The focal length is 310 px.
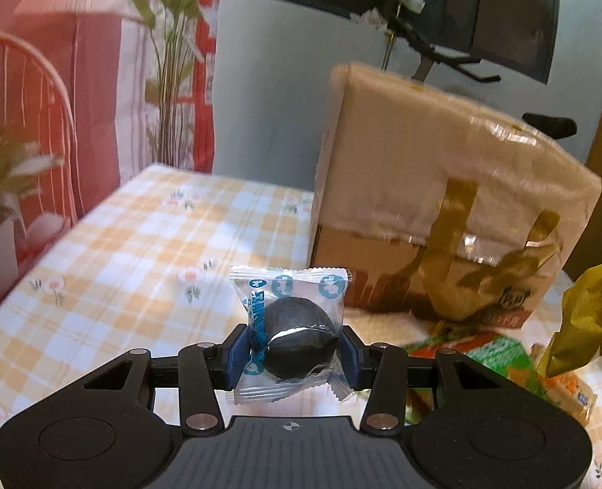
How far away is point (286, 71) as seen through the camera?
3.807 ft

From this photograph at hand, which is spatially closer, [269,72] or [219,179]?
[219,179]

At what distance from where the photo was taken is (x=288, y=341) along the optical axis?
0.413 ft

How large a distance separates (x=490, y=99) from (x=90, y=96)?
1511mm

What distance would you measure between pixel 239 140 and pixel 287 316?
118.3cm

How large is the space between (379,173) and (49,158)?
41.7 cm

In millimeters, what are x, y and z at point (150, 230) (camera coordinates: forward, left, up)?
(365, 194, 20)

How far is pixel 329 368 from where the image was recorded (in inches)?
5.27

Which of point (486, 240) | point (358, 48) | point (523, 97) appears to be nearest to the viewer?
point (486, 240)

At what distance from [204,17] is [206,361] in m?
0.779

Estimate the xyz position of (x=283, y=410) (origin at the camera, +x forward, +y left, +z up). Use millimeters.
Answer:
(206, 13, -124)

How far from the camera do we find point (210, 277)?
0.314m

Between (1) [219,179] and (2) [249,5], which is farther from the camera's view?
(2) [249,5]

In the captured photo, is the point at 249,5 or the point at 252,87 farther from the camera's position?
the point at 252,87

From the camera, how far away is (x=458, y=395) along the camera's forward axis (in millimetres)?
64

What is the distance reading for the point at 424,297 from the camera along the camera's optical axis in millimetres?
293

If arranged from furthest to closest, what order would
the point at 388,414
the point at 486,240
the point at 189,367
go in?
the point at 486,240 → the point at 189,367 → the point at 388,414

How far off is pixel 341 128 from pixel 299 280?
124mm

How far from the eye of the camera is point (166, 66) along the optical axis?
1.681ft

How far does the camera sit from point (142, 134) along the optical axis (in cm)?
52.5

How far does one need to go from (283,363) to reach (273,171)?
53.02 inches

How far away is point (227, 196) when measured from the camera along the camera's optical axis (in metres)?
0.472

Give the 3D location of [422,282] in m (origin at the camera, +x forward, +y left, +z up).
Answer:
(0.255, -0.107, -0.033)
